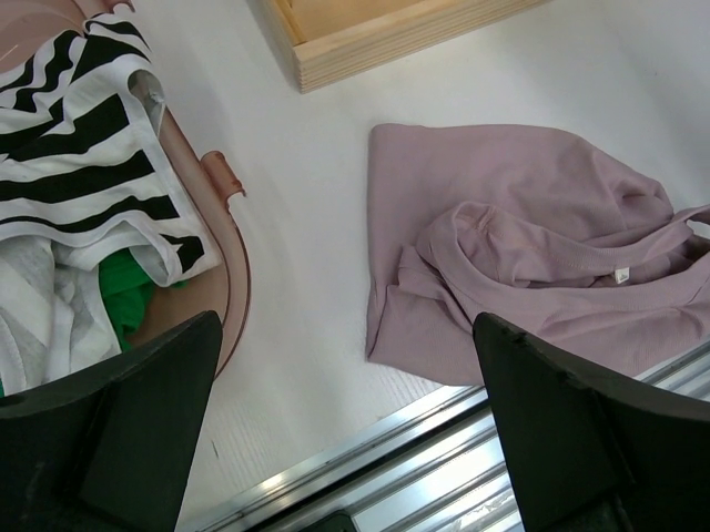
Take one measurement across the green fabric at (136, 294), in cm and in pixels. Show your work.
Real size: about 4.0 cm
Edge pixels: (106, 307), (154, 288)
Size in pixels = sqrt((154 - 106)^2 + (307 - 288)^2) = 52 px
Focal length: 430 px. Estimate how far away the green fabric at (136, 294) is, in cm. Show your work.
Depth = focal length * real size / size in pixels = 430 * 4.0 / 52 = 33.1 cm
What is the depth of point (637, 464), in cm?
6.7
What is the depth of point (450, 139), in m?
0.440
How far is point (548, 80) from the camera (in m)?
0.464
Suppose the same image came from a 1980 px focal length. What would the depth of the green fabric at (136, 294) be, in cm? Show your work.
Depth = focal length * real size / size in pixels = 1980 * 4.0 / 52 = 152.3 cm
